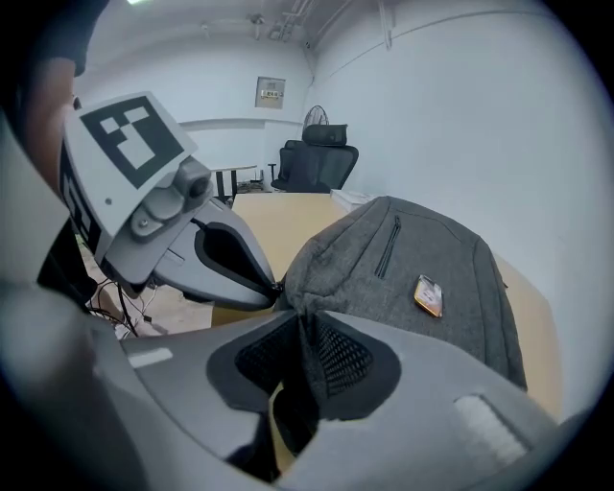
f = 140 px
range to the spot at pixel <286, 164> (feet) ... 7.3
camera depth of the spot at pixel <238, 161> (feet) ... 7.0
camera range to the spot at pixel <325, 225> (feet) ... 1.2
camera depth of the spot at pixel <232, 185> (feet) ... 5.9
